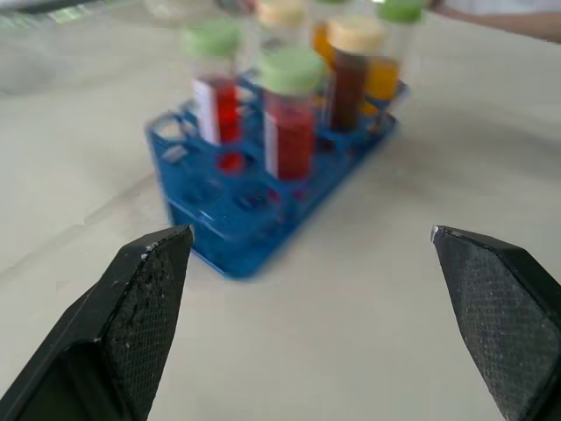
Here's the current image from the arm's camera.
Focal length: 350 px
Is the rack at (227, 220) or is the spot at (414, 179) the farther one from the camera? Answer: the spot at (414, 179)
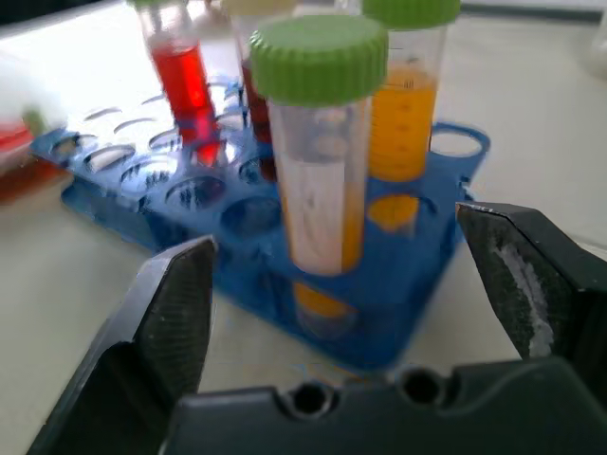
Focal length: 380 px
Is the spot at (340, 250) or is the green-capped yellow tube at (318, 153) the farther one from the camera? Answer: the spot at (340, 250)
